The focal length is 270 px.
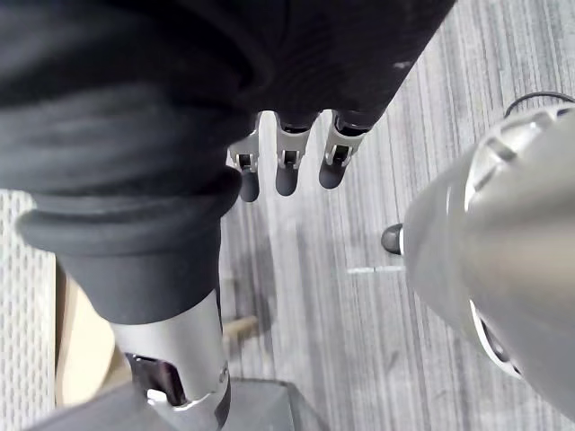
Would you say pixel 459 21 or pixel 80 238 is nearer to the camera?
pixel 80 238

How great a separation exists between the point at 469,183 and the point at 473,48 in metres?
0.60

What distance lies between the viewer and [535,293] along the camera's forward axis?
9.2 cm

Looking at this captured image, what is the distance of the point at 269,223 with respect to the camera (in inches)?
28.40

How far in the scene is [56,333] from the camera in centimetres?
38.3

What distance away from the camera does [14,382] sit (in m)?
0.34

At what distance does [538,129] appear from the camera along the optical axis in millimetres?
104

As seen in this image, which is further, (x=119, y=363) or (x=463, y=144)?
(x=463, y=144)

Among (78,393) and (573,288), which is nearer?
(573,288)

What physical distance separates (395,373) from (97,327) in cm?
57.1

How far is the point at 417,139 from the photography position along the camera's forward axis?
1.885ft

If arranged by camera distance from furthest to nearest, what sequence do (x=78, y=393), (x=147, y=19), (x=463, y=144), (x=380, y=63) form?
(x=463, y=144)
(x=78, y=393)
(x=380, y=63)
(x=147, y=19)

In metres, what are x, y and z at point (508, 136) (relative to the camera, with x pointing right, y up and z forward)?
(0.096, 0.037, 0.114)

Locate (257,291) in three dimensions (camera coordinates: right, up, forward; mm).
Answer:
(-61, -178, 732)

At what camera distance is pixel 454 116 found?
0.55 m

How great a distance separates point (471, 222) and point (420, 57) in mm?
606

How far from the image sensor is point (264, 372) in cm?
71.9

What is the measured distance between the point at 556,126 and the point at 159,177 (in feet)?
0.44

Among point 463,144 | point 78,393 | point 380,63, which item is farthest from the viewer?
point 463,144

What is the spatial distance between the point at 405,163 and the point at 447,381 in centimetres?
45.3

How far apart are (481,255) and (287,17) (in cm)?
12.1

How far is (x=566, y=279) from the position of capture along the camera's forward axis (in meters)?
0.08

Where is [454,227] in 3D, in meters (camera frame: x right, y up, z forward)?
(0.091, -0.001, 0.142)
